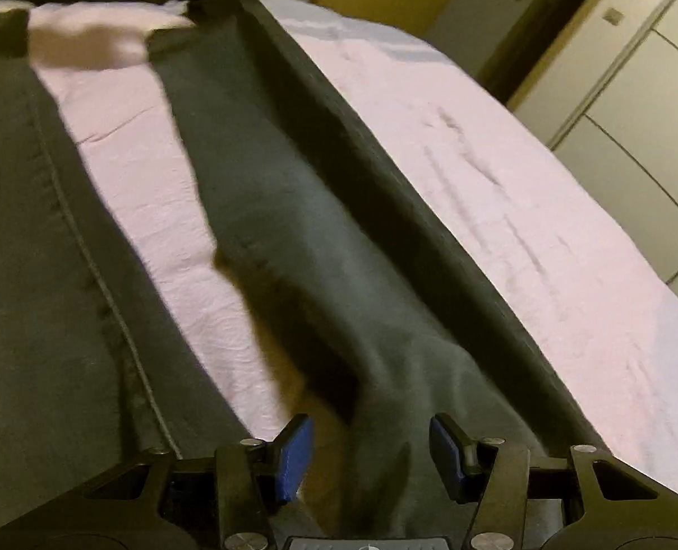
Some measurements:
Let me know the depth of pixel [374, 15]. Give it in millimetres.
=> I'd estimate 1974 mm.
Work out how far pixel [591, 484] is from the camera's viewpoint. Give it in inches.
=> Roughly 2.4 in from the viewpoint.
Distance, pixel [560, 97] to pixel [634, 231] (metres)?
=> About 0.719 m.
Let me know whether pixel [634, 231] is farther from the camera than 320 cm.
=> no
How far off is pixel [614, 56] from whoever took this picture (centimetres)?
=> 141.6 cm from the camera.
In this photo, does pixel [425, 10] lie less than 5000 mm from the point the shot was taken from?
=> yes
